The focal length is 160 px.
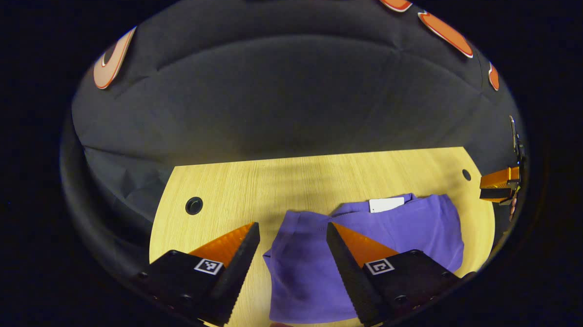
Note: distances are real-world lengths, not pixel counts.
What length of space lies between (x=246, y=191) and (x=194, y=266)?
0.299 m

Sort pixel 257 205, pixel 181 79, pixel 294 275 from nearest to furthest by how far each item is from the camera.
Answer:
pixel 181 79, pixel 294 275, pixel 257 205

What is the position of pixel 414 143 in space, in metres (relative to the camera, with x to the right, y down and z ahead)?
(0.348, -0.067, 0.338)

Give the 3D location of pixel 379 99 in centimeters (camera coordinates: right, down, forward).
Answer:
(15.4, -12.8, 22.1)

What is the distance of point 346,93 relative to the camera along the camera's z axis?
0.715 feet

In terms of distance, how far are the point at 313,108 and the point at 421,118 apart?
0.845 feet

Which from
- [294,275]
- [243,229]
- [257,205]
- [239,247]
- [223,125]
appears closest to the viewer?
[239,247]

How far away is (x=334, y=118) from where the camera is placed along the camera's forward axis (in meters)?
0.273

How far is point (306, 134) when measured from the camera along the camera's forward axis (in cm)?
31.6

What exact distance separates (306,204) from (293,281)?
0.595 ft

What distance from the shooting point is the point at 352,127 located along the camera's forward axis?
0.970 ft

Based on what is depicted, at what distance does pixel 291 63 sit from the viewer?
172mm

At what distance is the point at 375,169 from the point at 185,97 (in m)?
0.454

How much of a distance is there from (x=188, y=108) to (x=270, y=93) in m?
0.161

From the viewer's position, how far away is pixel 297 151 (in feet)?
1.232

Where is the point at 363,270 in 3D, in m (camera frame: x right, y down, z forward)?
(0.044, 0.073, 0.065)

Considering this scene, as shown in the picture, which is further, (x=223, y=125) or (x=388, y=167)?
(x=388, y=167)

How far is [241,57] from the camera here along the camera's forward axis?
0.158 metres

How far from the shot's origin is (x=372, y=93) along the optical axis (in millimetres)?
210

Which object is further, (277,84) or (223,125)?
(223,125)

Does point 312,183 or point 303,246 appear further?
point 312,183

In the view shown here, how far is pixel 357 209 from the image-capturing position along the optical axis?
0.928 feet

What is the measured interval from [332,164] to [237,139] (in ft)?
0.773
